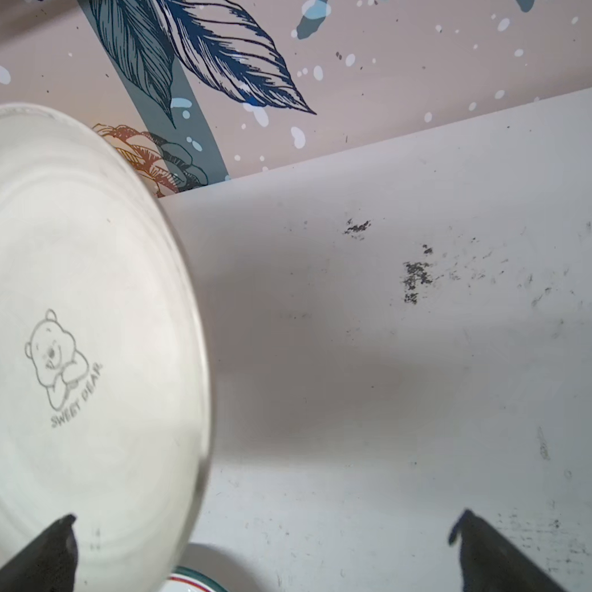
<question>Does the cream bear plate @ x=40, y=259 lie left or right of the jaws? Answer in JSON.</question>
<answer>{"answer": "left"}</answer>
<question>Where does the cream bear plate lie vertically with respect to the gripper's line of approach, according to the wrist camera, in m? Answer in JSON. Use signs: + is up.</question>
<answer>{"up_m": 0.032}</answer>
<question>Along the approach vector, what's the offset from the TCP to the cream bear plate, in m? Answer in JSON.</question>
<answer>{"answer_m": 0.103}</answer>
